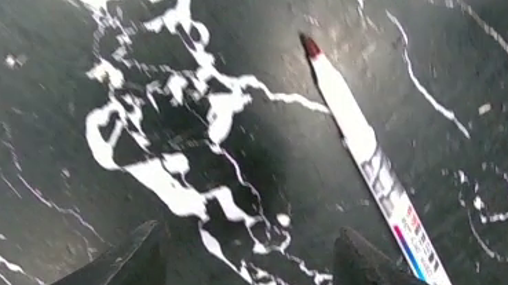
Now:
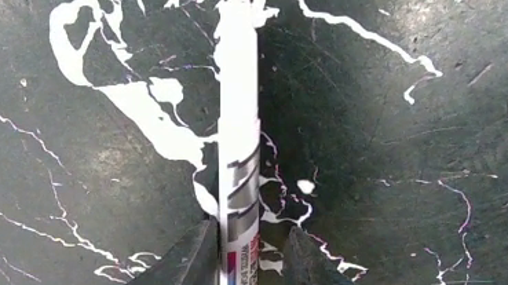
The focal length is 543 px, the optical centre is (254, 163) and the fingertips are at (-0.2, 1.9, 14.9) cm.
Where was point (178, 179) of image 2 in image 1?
[188, 230]
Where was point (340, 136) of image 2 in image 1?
[303, 178]
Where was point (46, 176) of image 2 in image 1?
[83, 245]
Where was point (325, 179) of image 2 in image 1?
[296, 212]
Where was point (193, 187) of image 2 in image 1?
[200, 235]
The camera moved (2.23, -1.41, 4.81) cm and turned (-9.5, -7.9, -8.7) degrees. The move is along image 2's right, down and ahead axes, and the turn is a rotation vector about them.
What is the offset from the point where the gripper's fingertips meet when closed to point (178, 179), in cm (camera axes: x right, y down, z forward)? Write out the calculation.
Match in image 1: (188, 230)
Lens distortion: small
Corrected for the turn = (188, 230) rotated by (9.5, 7.9, 8.7) degrees = (261, 135)
Parallax in x = 261 - 178 = 83 px
Pixels from centre = 261 - 254 = 7 px
Depth = (focal length * move right - pixels from centre * move ahead) / parallax = (543 * 2.23 - 7 * 4.81) / 83 = (1210.89 - 33.67) / 83 = 1177.22 / 83 = 14.2 cm
Right of the camera = (x - centre x) * depth / focal length = (178 - 254) * 14.2 / 543 = -2.0 cm
Down from the camera = (y - centre y) * depth / focal length = (179 - 163) * 14.2 / 543 = 0.4 cm
From the fingertips = (right, down, depth) - fingertips = (-2.0, 0.4, 14.2) - (-0.2, 1.9, 14.9) = (-1.8, -1.5, -0.7) cm
Between the fingers? maybe
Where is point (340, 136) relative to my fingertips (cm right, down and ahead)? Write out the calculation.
Match in image 1: (303, 178)
Lens distortion: small
Corrected for the turn = (303, 178) rotated by (9.5, 7.9, 8.7) degrees = (385, 100)
Parallax in x = 385 - 340 = 45 px
Pixels from centre = 385 - 254 = 131 px
Depth = (focal length * move right - pixels from centre * move ahead) / parallax = (543 * 2.23 - 131 * 4.81) / 45 = (1210.89 - 630.11) / 45 = 580.78 / 45 = 12.9 cm
Right of the camera = (x - centre x) * depth / focal length = (340 - 254) * 12.9 / 543 = 2.0 cm
Down from the camera = (y - centre y) * depth / focal length = (136 - 163) * 12.9 / 543 = -0.6 cm
From the fingertips = (right, down, depth) - fingertips = (2.0, -0.6, 12.9) - (-0.2, 1.9, 14.9) = (2.2, -2.5, -2.0) cm
Between the fingers? no
